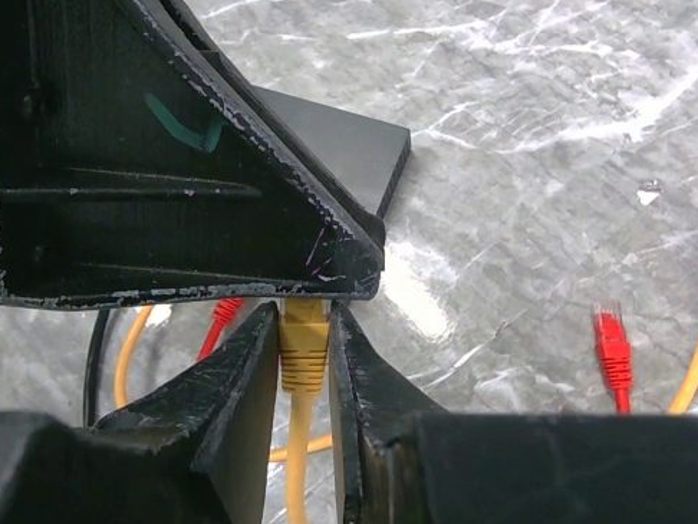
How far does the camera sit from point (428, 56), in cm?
The depth is 34.2 centimetres.
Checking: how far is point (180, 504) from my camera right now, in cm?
Close to 6.2 centimetres.
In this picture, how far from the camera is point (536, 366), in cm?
It's 28.9 centimetres away.
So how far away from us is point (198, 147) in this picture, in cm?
Estimated at 11.4 centimetres.
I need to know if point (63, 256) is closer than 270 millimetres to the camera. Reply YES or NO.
YES
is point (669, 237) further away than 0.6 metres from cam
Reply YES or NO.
NO
